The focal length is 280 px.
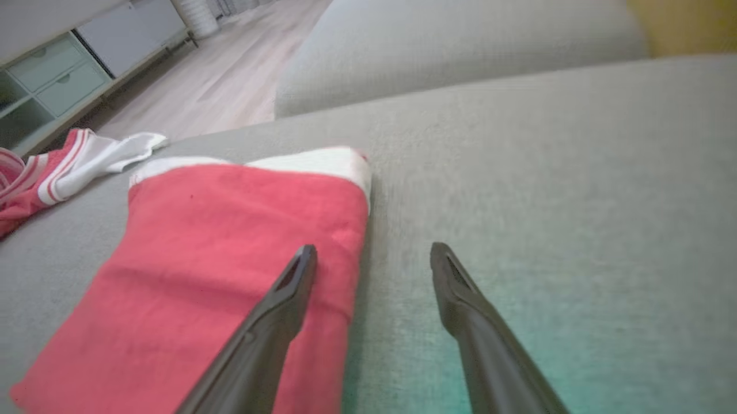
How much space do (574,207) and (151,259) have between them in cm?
19.5

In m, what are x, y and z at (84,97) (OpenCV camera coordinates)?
(-1.701, -0.796, 1.613)

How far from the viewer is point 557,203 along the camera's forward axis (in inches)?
5.60

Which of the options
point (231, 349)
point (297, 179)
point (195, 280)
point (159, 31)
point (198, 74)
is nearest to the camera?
point (231, 349)

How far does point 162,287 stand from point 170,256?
1.3cm

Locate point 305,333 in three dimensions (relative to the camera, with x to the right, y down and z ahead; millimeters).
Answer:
(-22, 35, 96)

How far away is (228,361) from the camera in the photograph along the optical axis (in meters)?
0.065

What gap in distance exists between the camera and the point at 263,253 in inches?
4.43

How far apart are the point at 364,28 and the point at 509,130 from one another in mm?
388

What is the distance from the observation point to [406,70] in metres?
0.389

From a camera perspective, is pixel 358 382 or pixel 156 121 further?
pixel 156 121

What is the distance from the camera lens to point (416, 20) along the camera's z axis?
0.423 m

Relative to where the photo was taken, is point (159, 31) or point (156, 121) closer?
point (156, 121)

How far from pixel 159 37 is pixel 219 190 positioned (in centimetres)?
283.1

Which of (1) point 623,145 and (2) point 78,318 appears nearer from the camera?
(2) point 78,318

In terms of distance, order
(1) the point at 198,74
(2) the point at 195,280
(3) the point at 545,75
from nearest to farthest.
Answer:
(2) the point at 195,280 → (3) the point at 545,75 → (1) the point at 198,74

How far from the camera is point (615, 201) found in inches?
5.34

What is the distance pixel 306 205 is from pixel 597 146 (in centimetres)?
16.9

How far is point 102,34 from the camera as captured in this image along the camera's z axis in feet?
5.485

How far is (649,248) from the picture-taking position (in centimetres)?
11.8

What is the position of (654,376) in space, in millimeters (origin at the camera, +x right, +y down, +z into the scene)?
(97, 50, 91)

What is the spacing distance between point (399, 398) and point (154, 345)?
3.64 inches

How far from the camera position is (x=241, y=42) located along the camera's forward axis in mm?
2121
